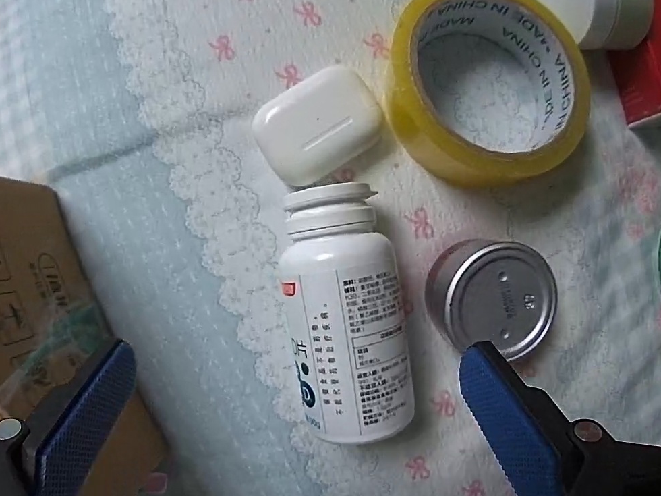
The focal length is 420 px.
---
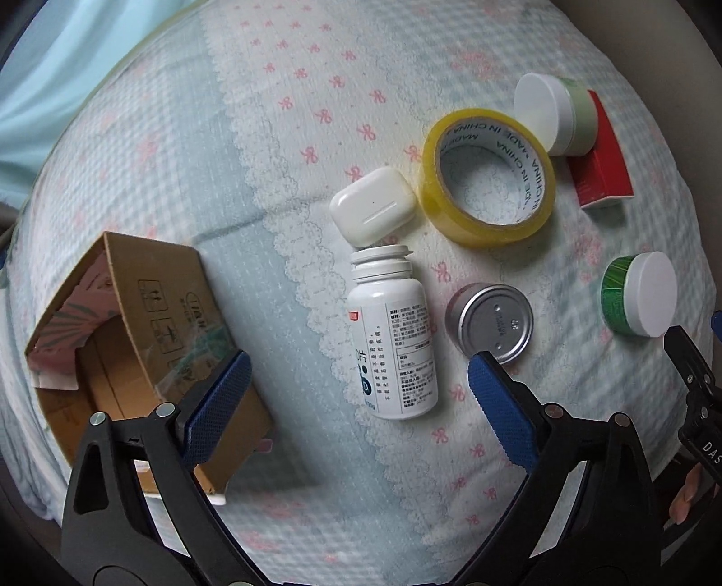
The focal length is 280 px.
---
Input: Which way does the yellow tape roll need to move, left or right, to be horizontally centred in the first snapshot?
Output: left
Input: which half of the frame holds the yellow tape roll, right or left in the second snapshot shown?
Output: right
